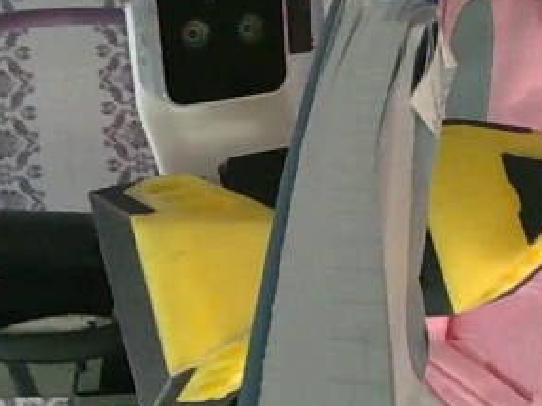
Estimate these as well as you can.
real distance point [501, 44] to point [309, 219]:
0.309 m
point [188, 141] camera distance:
0.232 m
depth at point [501, 44]:
0.368 m
